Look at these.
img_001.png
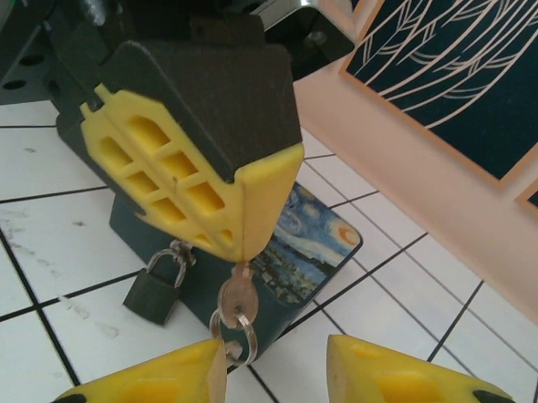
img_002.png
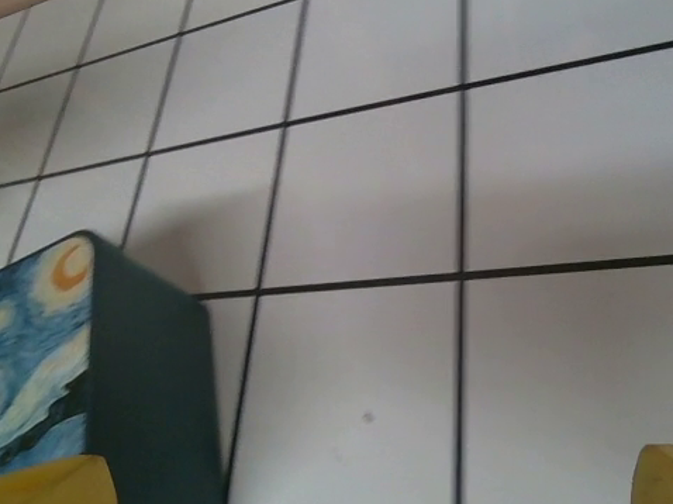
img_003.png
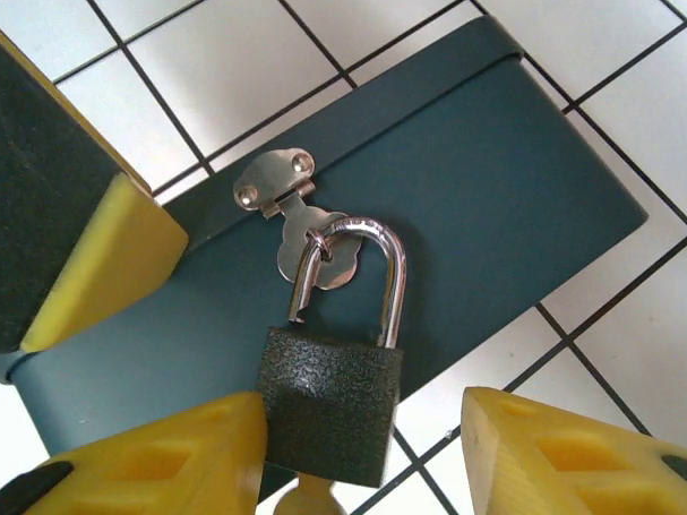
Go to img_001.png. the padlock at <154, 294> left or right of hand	left
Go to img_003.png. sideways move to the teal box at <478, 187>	right 3 centimetres
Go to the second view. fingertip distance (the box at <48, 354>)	16 centimetres
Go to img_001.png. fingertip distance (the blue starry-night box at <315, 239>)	19 centimetres
